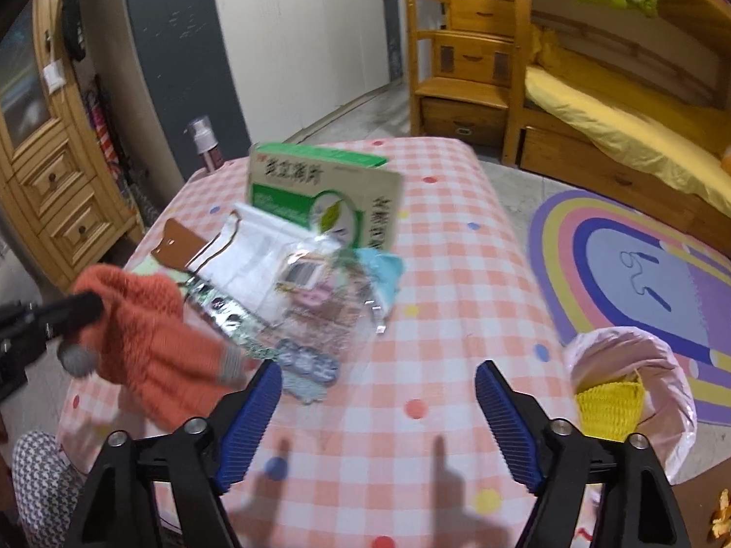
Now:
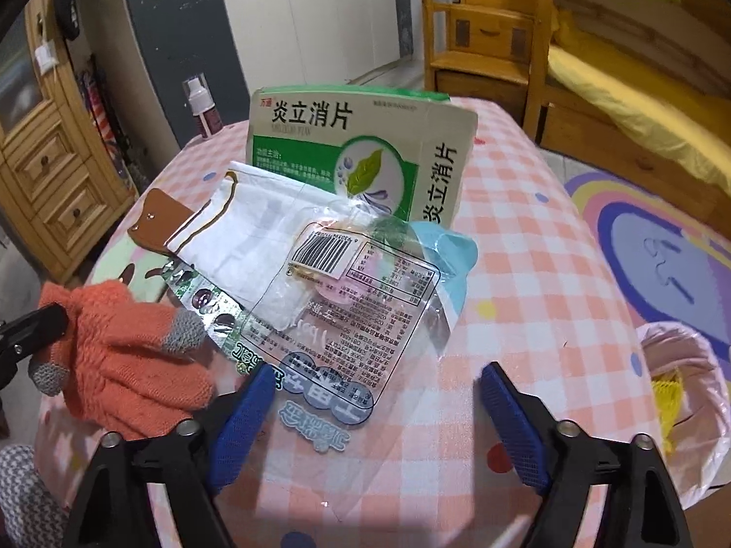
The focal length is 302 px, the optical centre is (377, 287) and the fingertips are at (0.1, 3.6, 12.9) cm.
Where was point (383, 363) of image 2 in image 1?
[343, 340]
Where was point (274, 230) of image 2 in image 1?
[267, 257]
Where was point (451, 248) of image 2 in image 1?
[383, 264]
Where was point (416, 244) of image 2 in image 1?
[359, 264]
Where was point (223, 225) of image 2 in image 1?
[230, 253]
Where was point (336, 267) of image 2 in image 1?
[309, 282]
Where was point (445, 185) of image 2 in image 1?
[381, 225]
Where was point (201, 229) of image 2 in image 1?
[214, 255]
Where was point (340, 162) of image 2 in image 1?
[313, 209]
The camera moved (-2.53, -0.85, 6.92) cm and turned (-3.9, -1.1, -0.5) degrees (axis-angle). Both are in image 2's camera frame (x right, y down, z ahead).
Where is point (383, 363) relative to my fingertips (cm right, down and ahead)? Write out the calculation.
In image 1: (343, 340)
Lens distortion: small
Without the rotation = (343, 340) rotated by (3.9, 1.1, 0.5) degrees = (349, 319)
Shift in y = 319 − 363 = -44 px
Pixels from centre = 319 − 287 = 32 px
Depth = (focal length × move down − pixels from centre × move ahead) ÷ shift = (302 × (-0.85) − 32 × 6.92) ÷ (-44) = (-256.7 − 221.44) ÷ (-44) = -478.14 ÷ (-44) = 10.9 cm
Right of the camera = (x − centre x) × depth ÷ focal length = (383 − 377) × 10.9 ÷ 302 = 0.2 cm
Down from the camera = (y − centre y) × depth ÷ focal length = (363 − 287) × 10.9 ÷ 302 = 2.7 cm
Offset = (right, down, depth) − fingertips = (0.2, 2.7, 10.9) − (0.1, 3.6, 12.9) = (0.1, -0.9, -2.0) cm
Between the fingers? maybe
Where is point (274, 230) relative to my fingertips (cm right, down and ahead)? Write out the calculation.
In image 1: (267, 257)
Lens distortion: small
Without the rotation = (267, 257) rotated by (3.9, 1.1, 0.5) degrees = (273, 235)
Shift in y = 235 − 230 = 5 px, too small to triangulate
Depth ≈ 15.6 cm
Right of the camera ≈ -5.6 cm
Down from the camera ≈ -3.1 cm
Offset = (right, down, depth) − fingertips = (-5.6, -3.1, 15.6) − (0.1, 3.6, 12.9) = (-5.7, -6.7, 2.7) cm
Between the fingers? no
